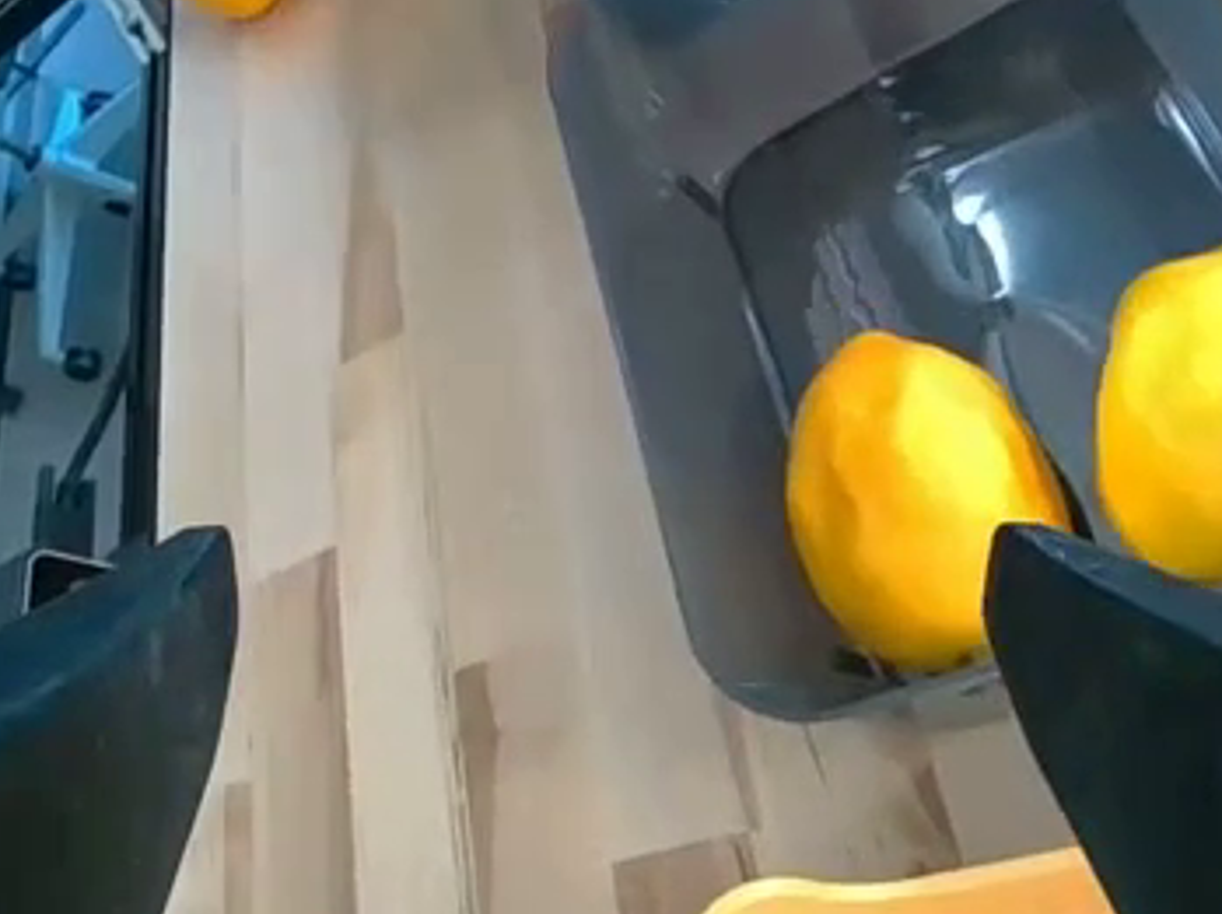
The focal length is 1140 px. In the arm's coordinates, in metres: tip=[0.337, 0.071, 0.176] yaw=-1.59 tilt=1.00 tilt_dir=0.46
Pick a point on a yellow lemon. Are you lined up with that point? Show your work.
Yellow lemon: pixel (919, 467)
Going straight down, the gripper lands at: (1078, 795)
Offset right in the image ≈ -0.006 m
Offset up in the image ≈ 0.057 m
Image right, in the arm's axes = (cos(yaw), sin(yaw)) = (cos(-1.59), sin(-1.59)) = (-0.019, -1.000)
Image up, in the arm's axes = (-sin(yaw), cos(yaw)) = (1.000, -0.019)
Move = offset right × image right + offset up × image up = -0.006 × (-0.019, -1.000) + 0.057 × (1.000, -0.019) = (0.057, 0.005) m
Target = tip + move = (0.337, 0.071) + (0.057, 0.005) = (0.394, 0.076) m
Distance to move = √(0.057² + 0.005²) = 0.057 m
Lined up (within 0.02 m)? 0.057 ≥ 0.02, so no
